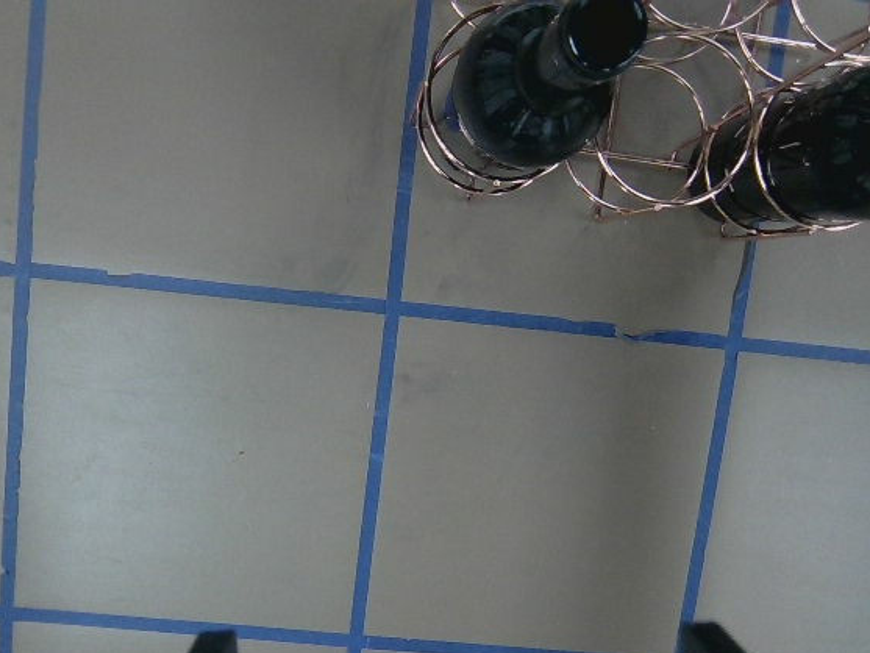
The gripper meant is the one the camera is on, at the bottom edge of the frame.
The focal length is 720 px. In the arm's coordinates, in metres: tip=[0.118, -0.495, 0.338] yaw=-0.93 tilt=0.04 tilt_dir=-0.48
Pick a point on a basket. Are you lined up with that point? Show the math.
Basket: pixel (645, 157)
Spot straight below the gripper: (400, 424)
Error right in the image ≈ 0.164 m
Error up in the image ≈ 0.177 m
Image right, in the arm's axes = (cos(yaw), sin(yaw)) = (cos(-0.93), sin(-0.93)) = (0.598, -0.802)
Image up, in the arm's axes = (-sin(yaw), cos(yaw)) = (0.802, 0.598)
Move = error right · image right + error up · image up = 0.164 · (0.598, -0.802) + 0.177 · (0.802, 0.598) = (0.240, -0.026) m
Goal = tip + move = (0.118, -0.495) + (0.240, -0.026) = (0.358, -0.521) m
Length of the move = √(0.240² + (-0.026)²) = 0.241 m
Lined up (within 0.02 m)? 0.241 ≥ 0.02, so no
